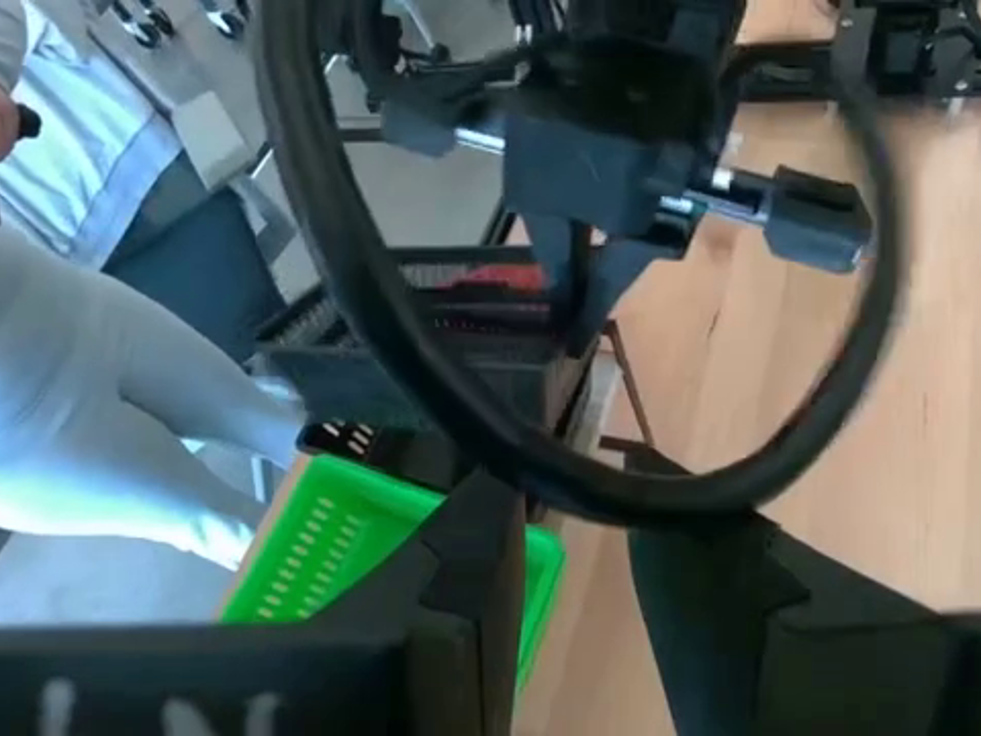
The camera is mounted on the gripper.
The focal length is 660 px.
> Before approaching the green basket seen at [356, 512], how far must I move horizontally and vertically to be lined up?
Left 10.4 cm, down 15.8 cm
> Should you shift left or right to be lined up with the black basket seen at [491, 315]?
Left
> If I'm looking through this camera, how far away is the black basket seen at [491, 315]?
Approximately 29.4 cm
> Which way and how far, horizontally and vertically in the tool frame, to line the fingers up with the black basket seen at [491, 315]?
Left 2.2 cm, down 2.7 cm
